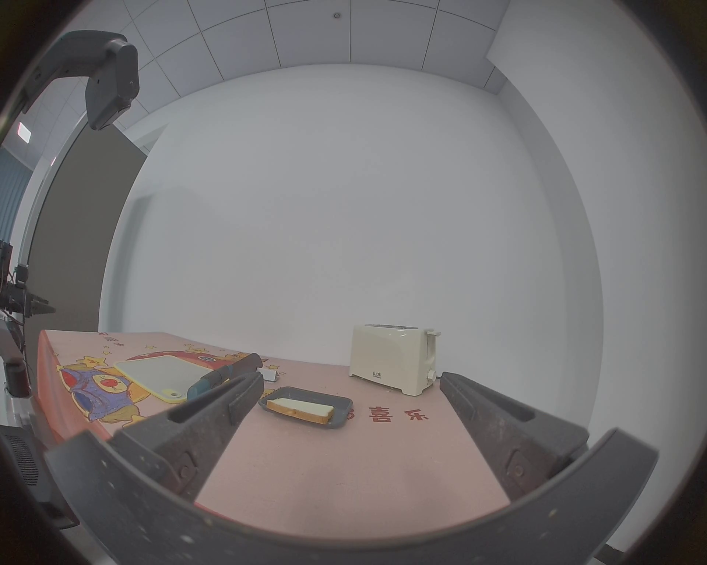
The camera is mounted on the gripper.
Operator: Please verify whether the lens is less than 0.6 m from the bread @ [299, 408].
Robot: yes
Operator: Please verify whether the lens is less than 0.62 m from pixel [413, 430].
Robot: yes
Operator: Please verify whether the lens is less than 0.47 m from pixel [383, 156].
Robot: no
